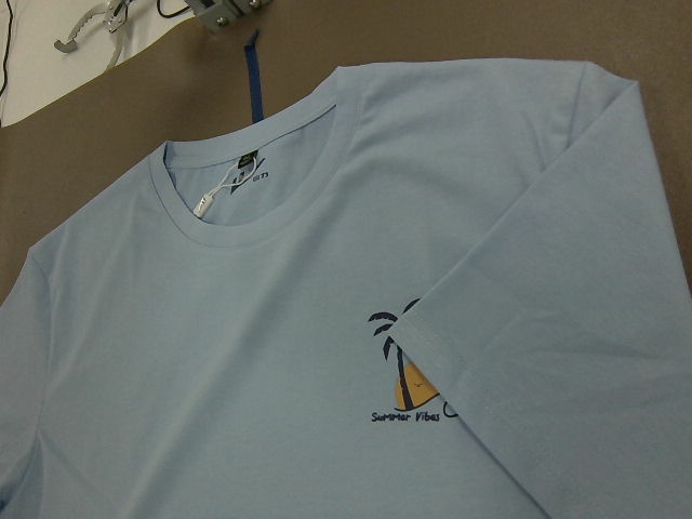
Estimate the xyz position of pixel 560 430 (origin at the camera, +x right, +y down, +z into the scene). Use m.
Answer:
(0.105, 0.085, 0.246)

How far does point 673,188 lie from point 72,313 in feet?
1.443

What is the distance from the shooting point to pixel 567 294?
262 millimetres

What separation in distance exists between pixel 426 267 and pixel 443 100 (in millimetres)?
112

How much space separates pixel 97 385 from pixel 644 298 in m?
0.378

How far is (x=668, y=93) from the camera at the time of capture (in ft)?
0.878

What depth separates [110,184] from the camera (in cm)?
44.4

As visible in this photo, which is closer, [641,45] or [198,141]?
[641,45]

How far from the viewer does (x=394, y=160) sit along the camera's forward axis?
0.327m

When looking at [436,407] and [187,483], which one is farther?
[187,483]

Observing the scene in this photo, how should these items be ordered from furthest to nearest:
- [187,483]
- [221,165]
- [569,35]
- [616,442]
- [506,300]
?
1. [221,165]
2. [187,483]
3. [569,35]
4. [506,300]
5. [616,442]

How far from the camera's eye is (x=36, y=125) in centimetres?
51.8

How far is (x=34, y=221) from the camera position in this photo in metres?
0.478

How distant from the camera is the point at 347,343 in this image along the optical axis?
1.013 feet

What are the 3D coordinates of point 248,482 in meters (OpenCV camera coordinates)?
(-0.062, 0.141, 0.312)

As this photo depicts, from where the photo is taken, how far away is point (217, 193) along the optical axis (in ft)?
1.270

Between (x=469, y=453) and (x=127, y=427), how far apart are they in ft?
0.815

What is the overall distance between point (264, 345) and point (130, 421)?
0.124m

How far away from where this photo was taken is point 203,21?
414 millimetres

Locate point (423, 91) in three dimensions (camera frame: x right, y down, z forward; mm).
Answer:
(50, -110, 331)

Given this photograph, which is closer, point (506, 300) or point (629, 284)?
point (629, 284)

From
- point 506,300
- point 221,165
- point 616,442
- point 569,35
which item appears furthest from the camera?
point 221,165

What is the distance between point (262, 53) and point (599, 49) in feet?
0.812
